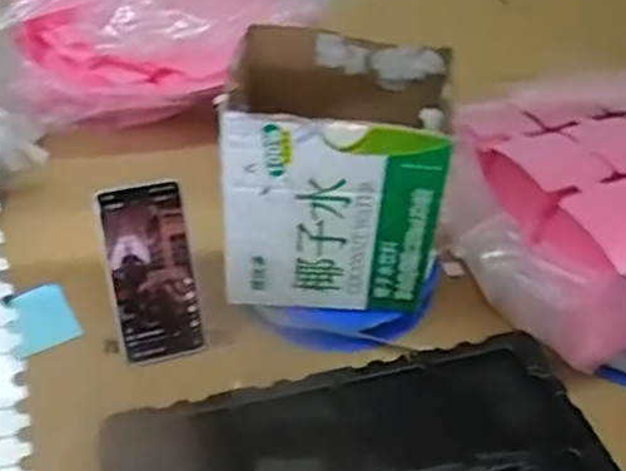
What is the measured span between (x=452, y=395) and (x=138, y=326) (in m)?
0.285

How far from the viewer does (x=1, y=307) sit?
512mm

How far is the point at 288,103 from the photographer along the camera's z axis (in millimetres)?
694

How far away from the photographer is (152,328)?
0.683 m

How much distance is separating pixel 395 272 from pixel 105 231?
25.8cm

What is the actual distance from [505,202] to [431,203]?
14.2 centimetres

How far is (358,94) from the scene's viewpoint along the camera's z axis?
2.257ft

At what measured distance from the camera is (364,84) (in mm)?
682

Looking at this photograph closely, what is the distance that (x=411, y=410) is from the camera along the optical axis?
1.971 ft

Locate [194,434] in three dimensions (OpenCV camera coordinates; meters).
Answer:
(-0.090, 0.151, 0.563)

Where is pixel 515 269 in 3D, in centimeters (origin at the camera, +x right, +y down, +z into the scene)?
(16.8, 2.9, 62.4)

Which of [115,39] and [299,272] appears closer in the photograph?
[299,272]

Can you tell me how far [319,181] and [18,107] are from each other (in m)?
0.533

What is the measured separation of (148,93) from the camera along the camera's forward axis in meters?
0.901

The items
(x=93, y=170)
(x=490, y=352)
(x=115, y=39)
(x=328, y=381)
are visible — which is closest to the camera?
(x=328, y=381)

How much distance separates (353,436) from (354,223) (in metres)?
0.175

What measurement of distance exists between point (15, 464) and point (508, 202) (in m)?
0.486

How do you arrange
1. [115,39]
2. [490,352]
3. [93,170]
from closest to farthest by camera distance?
[490,352]
[93,170]
[115,39]

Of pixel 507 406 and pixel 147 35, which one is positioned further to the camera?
pixel 147 35

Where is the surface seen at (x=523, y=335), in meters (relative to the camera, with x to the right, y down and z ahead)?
(0.191, 0.090, 0.676)

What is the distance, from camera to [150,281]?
66.9 centimetres

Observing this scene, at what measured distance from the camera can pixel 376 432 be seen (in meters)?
0.586

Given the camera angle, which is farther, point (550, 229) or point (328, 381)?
point (550, 229)
